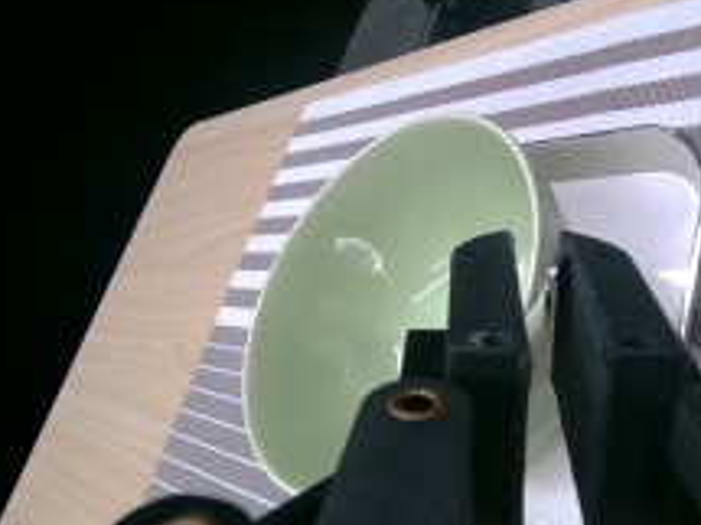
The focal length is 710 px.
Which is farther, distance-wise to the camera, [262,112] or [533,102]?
[262,112]

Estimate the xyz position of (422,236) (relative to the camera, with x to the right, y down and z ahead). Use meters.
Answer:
(0.027, -0.010, 0.262)

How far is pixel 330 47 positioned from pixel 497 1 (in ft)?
1.355

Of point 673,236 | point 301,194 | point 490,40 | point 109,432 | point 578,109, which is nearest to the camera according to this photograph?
point 673,236

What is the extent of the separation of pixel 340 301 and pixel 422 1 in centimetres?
152.3

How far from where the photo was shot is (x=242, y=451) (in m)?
0.353

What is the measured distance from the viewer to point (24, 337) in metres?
1.133

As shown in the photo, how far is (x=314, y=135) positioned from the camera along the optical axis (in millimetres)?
437

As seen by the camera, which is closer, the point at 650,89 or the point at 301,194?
the point at 650,89

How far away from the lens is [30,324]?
1.139 m

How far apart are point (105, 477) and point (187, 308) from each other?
109mm

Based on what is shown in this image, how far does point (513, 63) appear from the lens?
320mm

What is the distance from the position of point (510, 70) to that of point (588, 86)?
51mm

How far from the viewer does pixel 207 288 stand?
45.7 cm

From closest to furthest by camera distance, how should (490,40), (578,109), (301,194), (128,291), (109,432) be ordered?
(578,109), (490,40), (301,194), (109,432), (128,291)

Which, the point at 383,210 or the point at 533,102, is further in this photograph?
the point at 533,102

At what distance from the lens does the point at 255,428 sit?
229mm

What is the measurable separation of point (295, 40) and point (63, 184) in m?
0.556

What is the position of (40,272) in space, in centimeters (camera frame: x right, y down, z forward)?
(-45.8, 1.3, 114.9)

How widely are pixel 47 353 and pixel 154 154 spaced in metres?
0.362

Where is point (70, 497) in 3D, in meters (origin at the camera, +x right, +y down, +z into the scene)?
(-0.172, 0.146, 0.479)

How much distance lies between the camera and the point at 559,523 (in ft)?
0.677

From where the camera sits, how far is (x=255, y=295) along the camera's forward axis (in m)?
0.408
